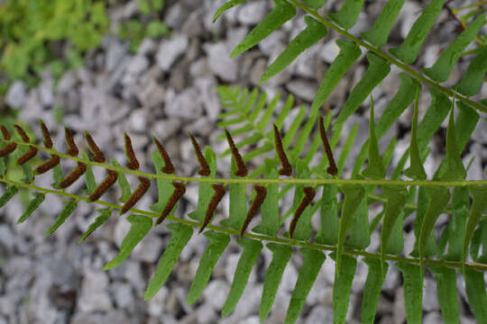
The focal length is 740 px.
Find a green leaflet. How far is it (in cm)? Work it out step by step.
Position in the image: (415, 149)
Opposite edges: (415, 179), (416, 93)
Size in the image = sqrt((416 - 415)^2 + (179 - 93)^2) = 86 px
True size: about 4.0 cm
Depth = focal length * true size / size in the image = 740 * 4.0 / 86 = 34.4 cm
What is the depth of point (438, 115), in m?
0.416
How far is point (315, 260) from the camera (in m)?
0.403
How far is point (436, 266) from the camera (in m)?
0.420
